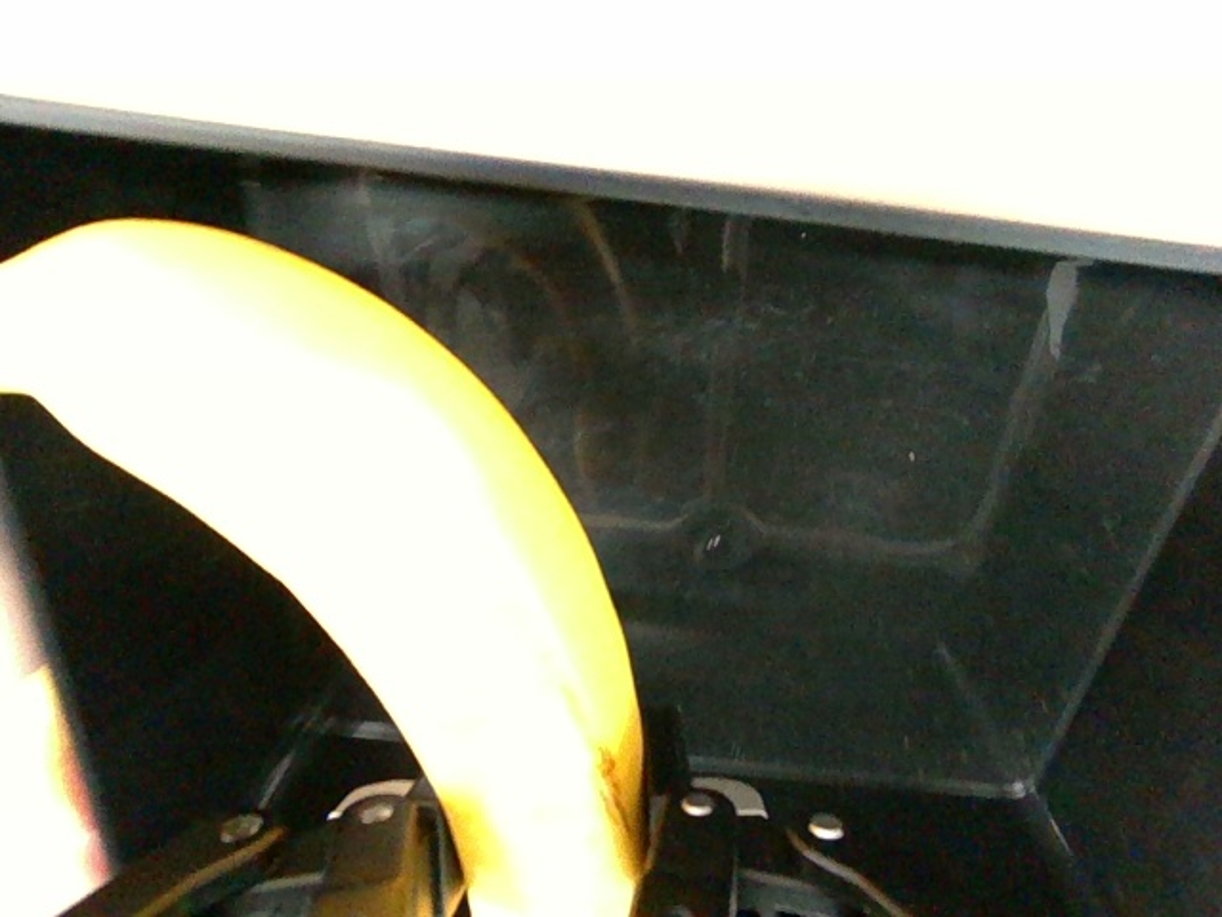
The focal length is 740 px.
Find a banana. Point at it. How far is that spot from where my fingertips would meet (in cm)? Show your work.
Where the fingertips would meet: pixel (570, 746), depth ≈ 16.4 cm
Banana: pixel (384, 537), depth ≈ 9.5 cm
Ahead = object depth - fingertip depth = 9.5 - 16.4 = -6.9 cm
Right of the fingertips ≈ -2.0 cm
Down from the fingertips ≈ -5.3 cm
Distance = √(ahead² + right² + down²) = √((-6.9)² + (-2.0)² + (-5.3)²) = 8.9 cm
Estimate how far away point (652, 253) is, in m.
0.212
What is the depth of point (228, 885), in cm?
9.8
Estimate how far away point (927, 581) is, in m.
0.261
